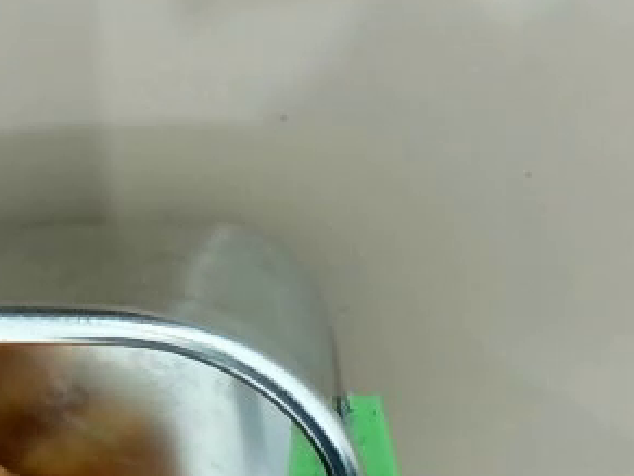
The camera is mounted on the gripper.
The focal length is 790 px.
What's the distance from my viewpoint to pixel <474, 455>? Round it. Tell me briefly.
17 centimetres from the camera.

How far back from the lens is pixel <346, 92>? Round it. Tell me briefly.
Its depth is about 14 centimetres.

depth of pixel <257, 124>
Round it. Tell me briefly.
It's roughly 15 centimetres from the lens.

Camera distance of pixel <140, 370>? Round it. Tell me briefly.
That's 17 centimetres.

Report the point-to-point distance between pixel <474, 455> and pixel <374, 446>. Round it. Tell me briefly.
I get 5 centimetres.

Distance of pixel <140, 370> relative to pixel <257, 124>? Round it. Tell me briefly.
I'd say 6 centimetres.

How far from pixel <500, 185> is pixel <279, 46>? Round it. Tell me briefly.
~5 centimetres

Tell me if pixel <500, 185> is nearer to the camera than 6.5 centimetres. Return a boolean.
false

